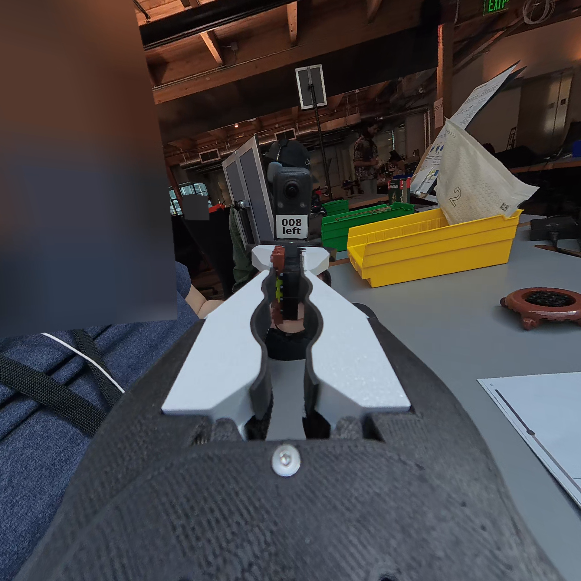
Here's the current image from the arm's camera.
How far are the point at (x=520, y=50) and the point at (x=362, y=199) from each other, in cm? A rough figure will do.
about 588 cm
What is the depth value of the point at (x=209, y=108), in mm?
about 4475 mm
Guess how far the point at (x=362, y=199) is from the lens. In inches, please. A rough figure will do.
about 80 in
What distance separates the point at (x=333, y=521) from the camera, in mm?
about 42 mm
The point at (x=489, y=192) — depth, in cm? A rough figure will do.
about 45 cm
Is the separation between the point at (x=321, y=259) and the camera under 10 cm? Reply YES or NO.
NO
